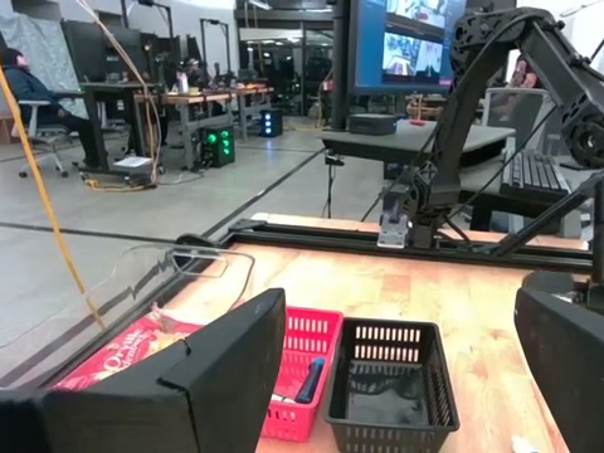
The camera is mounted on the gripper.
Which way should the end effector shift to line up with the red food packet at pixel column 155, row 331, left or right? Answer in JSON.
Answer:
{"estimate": "left"}
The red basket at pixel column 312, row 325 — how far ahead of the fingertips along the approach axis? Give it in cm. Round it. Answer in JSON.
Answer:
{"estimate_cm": 32}
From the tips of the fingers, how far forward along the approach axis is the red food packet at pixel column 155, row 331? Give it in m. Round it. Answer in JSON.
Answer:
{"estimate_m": 0.30}
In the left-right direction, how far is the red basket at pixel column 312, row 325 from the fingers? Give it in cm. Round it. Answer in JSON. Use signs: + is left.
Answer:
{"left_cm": 7}
